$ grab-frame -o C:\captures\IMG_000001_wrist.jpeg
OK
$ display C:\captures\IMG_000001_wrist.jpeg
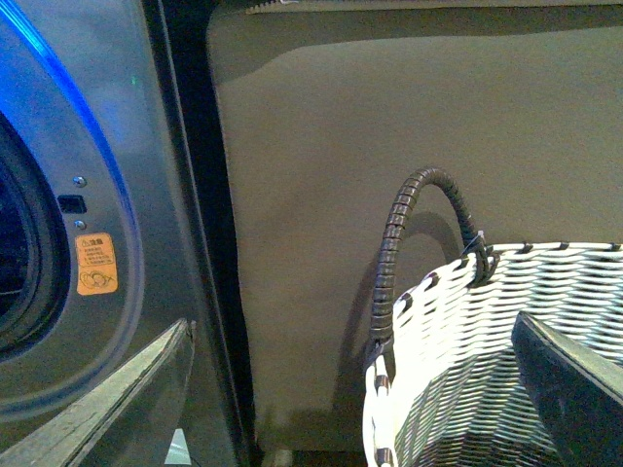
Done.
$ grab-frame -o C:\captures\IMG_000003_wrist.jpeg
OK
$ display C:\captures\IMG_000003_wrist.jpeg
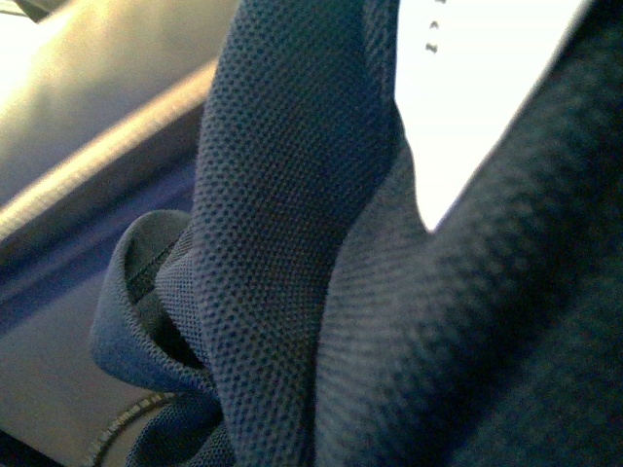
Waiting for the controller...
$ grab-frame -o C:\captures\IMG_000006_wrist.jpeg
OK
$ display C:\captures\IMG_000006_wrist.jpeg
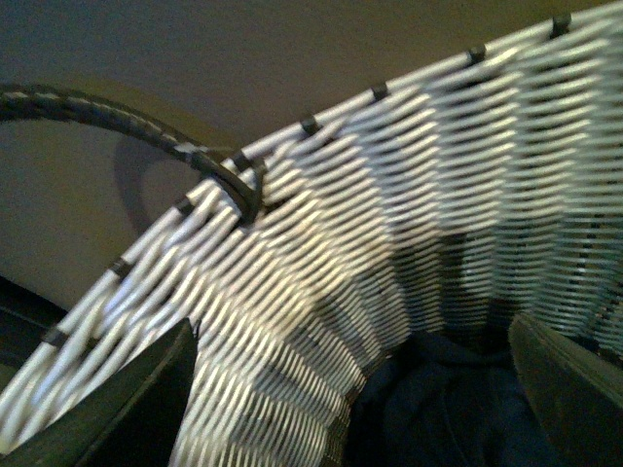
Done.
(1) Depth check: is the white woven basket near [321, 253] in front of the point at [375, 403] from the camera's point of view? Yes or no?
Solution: Yes.
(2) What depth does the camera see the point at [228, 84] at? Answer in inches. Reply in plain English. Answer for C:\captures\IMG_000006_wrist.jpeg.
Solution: Roughly 6.8 in.
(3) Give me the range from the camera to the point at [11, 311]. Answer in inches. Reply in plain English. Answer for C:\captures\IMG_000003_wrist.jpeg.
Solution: It's about 10.5 in away.
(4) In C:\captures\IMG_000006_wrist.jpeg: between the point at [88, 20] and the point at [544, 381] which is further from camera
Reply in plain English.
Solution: The point at [88, 20], by depth.
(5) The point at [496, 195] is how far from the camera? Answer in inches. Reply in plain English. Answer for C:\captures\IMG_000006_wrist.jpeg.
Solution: It's 8.8 in away.
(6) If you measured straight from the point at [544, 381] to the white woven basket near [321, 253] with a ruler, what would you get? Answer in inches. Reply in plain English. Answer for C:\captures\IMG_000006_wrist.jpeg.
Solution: That's roughly 5.9 in.
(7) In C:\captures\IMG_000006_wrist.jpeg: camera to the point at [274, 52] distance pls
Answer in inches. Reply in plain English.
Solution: It's roughly 6.5 in from the lens.
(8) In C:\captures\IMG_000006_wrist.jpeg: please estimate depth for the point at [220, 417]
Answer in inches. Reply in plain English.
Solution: The camera is 8.3 in from the point at [220, 417].
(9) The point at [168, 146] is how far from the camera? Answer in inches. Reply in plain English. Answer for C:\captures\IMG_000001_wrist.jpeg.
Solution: Approximately 10.7 in.
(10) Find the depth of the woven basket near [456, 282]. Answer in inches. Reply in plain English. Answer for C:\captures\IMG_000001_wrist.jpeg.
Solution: Roughly 11.3 in from the viewpoint.
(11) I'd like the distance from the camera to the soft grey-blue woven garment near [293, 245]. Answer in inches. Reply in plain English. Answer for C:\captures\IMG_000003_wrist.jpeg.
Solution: 2.5 in.
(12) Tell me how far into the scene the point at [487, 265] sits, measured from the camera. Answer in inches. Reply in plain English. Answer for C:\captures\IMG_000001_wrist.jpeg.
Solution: Roughly 11.5 in.
